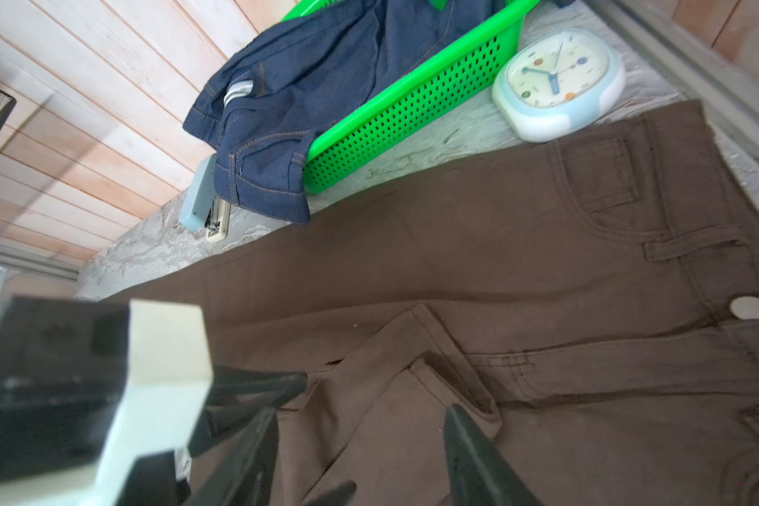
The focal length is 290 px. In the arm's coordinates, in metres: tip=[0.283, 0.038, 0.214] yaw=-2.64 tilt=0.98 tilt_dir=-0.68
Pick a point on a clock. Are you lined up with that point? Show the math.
Clock: pixel (556, 76)
Going straight down, the gripper lands at: (464, 401)
Offset right in the image ≈ 0.127 m
Offset up in the image ≈ 0.265 m
Image right, in the arm's axes = (cos(yaw), sin(yaw)) = (cos(-2.64), sin(-2.64)) = (-0.877, -0.481)
Image up, in the arm's axes = (-sin(yaw), cos(yaw)) = (0.481, -0.877)
Move = offset right * image right + offset up * image up = 0.127 * (-0.877, -0.481) + 0.265 * (0.481, -0.877) = (0.016, -0.293) m
Goal = tip + move = (0.283, 0.038) + (0.016, -0.293) = (0.299, -0.255) m
Distance to move = sqrt(0.016^2 + (-0.293)^2) = 0.293 m
Lined up (within 0.02 m)? 0.293 >= 0.02, so no
